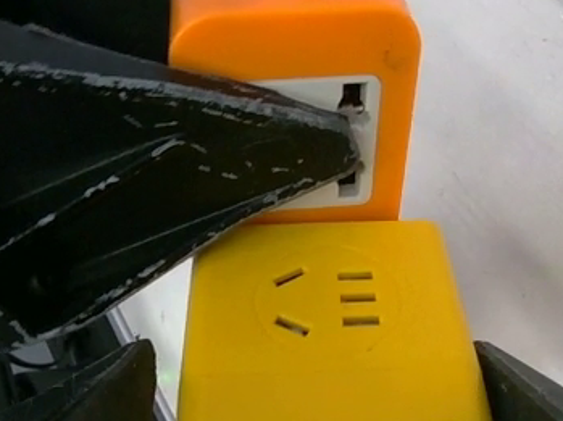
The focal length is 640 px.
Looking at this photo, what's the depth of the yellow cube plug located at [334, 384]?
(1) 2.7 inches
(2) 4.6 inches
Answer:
2
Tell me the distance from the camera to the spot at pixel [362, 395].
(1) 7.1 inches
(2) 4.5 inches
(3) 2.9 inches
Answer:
2
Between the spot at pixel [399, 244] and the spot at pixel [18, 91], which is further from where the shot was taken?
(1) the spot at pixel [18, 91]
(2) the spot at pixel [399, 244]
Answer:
2
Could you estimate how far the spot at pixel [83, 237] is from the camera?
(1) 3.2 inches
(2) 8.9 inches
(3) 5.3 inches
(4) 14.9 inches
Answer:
3
